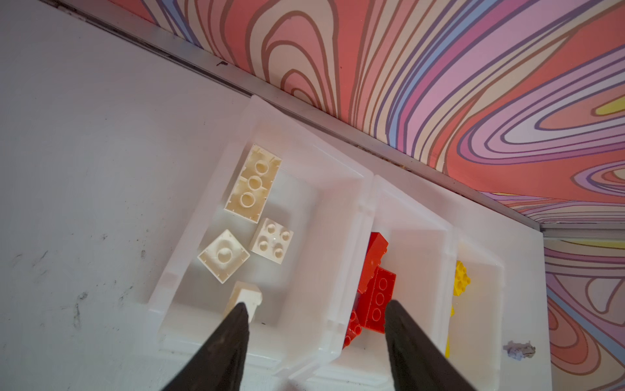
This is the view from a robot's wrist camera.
For the small white brick at (272, 238), the width is 3 cm.
From where the picture was taken, the small white brick at (272, 238) is about 21 cm away.
